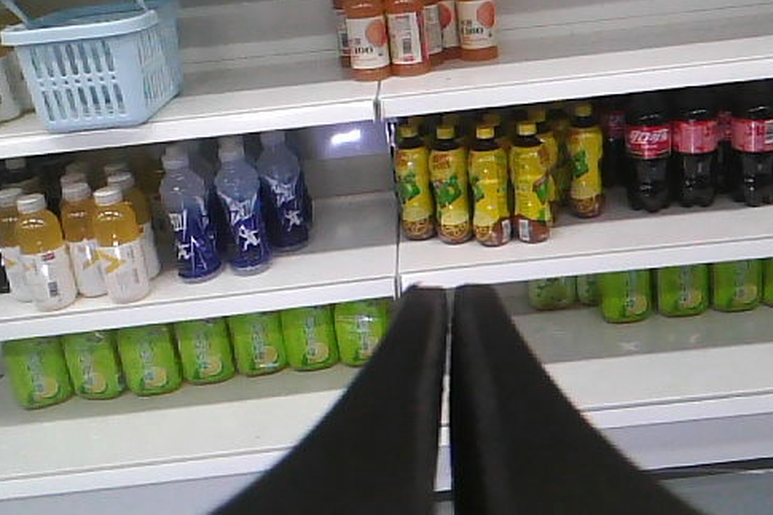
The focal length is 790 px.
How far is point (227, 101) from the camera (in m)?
1.25
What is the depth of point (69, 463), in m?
1.30
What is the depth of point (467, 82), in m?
1.07
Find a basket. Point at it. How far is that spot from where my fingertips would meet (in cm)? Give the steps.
Where the fingertips would meet: at (448, 343), depth ≈ 12.0 cm
Basket: at (91, 61), depth ≈ 110.3 cm
Forward = object depth − fingertip depth = 110.3 − 12.0 = 98.3 cm
Right of the fingertips ≈ -49.3 cm
Down from the fingertips ≈ -14.8 cm
Straight-line distance = √(forward² + right² + down²) = √(98.3² + (-49.3)² + (-14.8)²) = 111.0 cm
